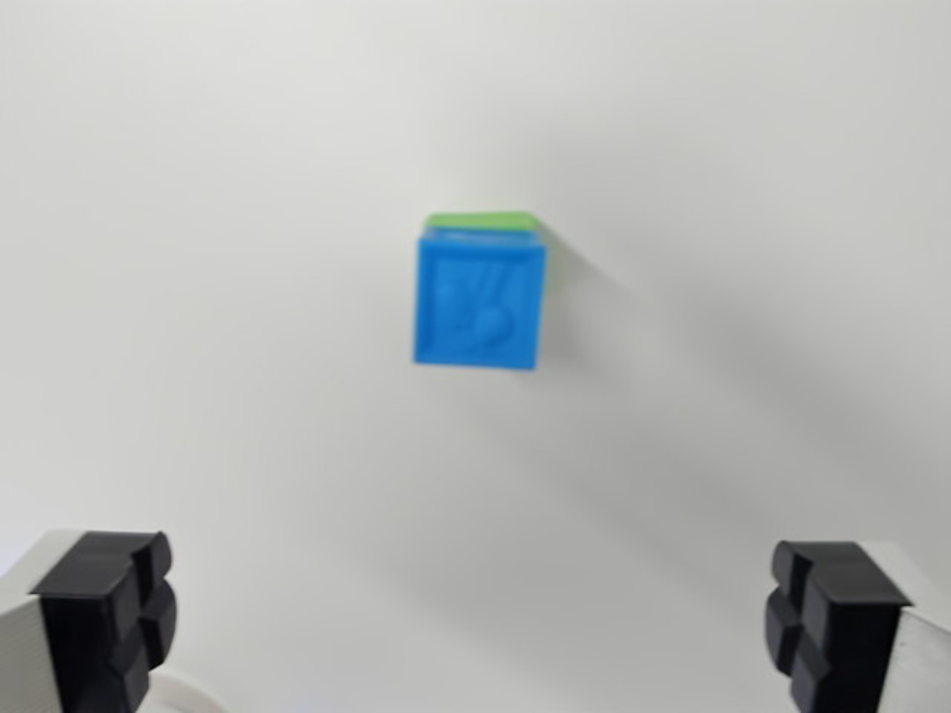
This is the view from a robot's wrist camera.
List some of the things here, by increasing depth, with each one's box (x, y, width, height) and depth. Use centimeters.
1. blue block: [415, 227, 130, 143]; 31.4 cm
2. green block: [426, 212, 113, 20]; 37.6 cm

